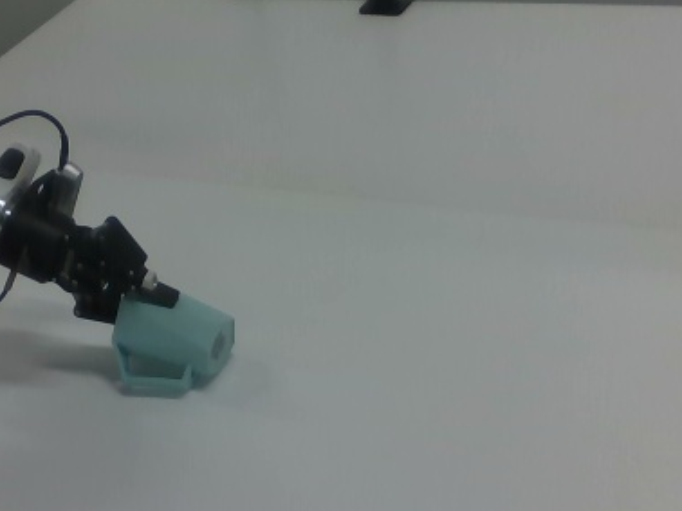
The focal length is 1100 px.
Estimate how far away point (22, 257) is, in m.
1.075
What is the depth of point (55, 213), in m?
1.090
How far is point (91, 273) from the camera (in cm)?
108.7
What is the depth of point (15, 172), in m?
1.078
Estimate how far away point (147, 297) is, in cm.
110.2
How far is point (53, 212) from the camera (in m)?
1.091
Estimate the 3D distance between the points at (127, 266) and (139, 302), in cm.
4.7
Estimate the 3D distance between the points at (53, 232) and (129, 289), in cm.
9.7
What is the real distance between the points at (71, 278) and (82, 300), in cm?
3.8
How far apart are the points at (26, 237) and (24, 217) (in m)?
0.020
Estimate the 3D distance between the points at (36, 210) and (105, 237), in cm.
8.1
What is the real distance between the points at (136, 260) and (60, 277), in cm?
8.7
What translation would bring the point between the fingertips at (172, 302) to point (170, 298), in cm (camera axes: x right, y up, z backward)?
-0.1, 0.4, 1.1
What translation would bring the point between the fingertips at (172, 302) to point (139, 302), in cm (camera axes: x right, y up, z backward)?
-3.3, 0.0, 0.2
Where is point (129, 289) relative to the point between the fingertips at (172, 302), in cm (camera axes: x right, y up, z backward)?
-4.4, 1.3, -0.2
